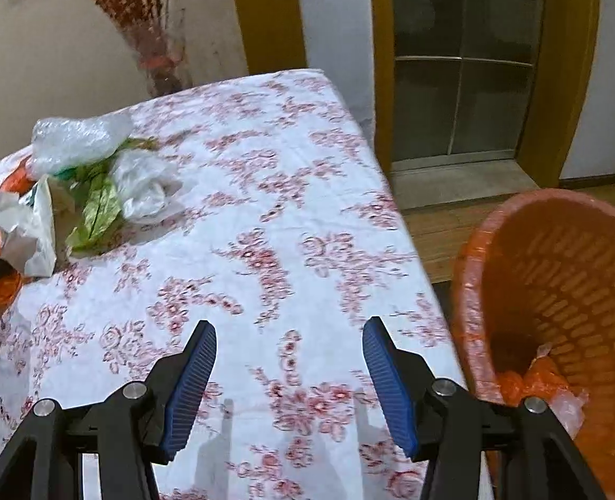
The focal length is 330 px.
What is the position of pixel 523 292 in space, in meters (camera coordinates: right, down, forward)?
(0.244, 0.048, 0.308)

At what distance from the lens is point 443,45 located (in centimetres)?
103.3

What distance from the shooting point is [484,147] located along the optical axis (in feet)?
4.705

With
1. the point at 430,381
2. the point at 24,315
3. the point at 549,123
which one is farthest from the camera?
the point at 549,123

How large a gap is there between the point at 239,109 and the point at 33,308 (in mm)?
321

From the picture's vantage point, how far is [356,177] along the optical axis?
0.839 feet

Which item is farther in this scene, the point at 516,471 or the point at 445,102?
the point at 445,102

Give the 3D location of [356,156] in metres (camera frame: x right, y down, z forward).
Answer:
(0.044, -0.081, 0.276)

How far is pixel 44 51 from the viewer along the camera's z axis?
0.584m

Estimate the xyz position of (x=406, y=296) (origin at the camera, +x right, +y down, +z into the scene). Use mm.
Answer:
(56, 26, 178)

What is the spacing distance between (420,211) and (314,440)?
1.282 metres

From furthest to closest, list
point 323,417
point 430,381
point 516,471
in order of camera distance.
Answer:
point 323,417 → point 430,381 → point 516,471

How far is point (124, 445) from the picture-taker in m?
0.053

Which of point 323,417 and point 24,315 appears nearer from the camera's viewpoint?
point 323,417

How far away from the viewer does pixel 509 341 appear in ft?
1.160

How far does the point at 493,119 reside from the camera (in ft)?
4.303

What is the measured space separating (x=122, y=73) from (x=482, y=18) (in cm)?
134.4

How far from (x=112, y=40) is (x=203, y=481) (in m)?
0.995

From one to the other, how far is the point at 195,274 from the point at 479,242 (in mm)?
195

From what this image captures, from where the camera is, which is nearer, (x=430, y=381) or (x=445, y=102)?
(x=430, y=381)

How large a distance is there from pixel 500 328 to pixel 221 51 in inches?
34.38

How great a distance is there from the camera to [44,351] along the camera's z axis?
162 mm

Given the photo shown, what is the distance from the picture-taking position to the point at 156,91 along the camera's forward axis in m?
0.518
